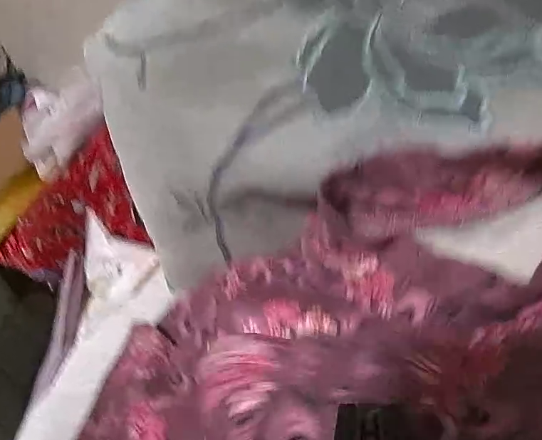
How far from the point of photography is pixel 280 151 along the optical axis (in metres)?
0.26

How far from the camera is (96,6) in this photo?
0.70 m

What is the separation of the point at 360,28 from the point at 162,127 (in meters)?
0.15

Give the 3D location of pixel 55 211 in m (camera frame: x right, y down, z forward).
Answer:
(-0.383, -0.030, 0.713)

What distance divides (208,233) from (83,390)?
0.916ft

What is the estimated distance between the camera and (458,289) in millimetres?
180

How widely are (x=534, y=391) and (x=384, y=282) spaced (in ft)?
0.33

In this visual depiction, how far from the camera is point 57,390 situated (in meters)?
0.49

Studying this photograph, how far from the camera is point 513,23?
0.17 meters

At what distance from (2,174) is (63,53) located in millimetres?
279

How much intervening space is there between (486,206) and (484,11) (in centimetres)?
9.6

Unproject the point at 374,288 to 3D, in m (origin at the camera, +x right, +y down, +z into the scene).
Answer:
(0.053, 0.035, 0.218)

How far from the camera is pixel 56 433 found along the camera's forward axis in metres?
0.42

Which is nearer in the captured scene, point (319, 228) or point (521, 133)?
point (521, 133)

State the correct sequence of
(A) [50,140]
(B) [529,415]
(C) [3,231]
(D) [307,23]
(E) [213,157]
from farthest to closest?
(C) [3,231] → (A) [50,140] → (E) [213,157] → (D) [307,23] → (B) [529,415]

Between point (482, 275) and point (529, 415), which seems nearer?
point (529, 415)

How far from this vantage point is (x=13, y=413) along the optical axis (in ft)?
1.63

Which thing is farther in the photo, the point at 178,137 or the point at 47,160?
the point at 47,160

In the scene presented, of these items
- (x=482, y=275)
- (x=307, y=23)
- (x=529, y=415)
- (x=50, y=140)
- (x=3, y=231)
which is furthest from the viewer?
(x=3, y=231)

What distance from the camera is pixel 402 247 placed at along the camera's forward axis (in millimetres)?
215

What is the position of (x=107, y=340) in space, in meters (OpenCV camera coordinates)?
(-0.199, 0.133, 0.485)

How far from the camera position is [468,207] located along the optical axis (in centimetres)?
19.0

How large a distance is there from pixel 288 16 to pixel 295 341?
7.16 inches
